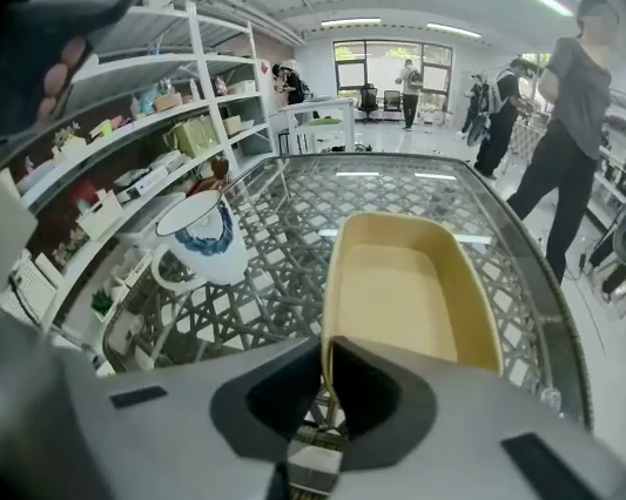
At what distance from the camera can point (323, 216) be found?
0.290 meters

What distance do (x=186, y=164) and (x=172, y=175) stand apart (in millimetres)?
162

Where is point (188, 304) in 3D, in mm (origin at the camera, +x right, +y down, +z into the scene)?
(-172, 74, 213)

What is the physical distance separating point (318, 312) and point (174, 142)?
170.0 centimetres

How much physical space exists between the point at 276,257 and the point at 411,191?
27.2 cm

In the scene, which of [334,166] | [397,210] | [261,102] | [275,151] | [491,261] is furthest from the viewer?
[275,151]

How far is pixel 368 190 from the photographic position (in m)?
0.322

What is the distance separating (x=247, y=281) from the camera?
225 millimetres

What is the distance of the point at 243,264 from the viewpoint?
8.57 inches

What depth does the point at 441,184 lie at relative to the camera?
30.2 centimetres

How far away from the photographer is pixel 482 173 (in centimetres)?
157.4

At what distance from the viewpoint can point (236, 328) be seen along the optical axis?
0.599ft

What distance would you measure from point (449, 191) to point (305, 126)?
1601 mm

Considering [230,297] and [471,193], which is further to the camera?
[471,193]

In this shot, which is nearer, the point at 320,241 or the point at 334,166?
the point at 320,241

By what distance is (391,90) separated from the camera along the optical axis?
3623 millimetres

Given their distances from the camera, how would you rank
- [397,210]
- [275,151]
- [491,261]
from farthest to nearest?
[275,151]
[397,210]
[491,261]

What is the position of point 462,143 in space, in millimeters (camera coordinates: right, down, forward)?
(2910, -2127, 2488)

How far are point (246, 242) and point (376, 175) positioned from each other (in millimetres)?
303

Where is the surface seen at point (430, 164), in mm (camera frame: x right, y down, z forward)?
(292, -216, 365)

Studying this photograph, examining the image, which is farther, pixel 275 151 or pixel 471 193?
pixel 275 151

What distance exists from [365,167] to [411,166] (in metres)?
0.115

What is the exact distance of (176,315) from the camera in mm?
204
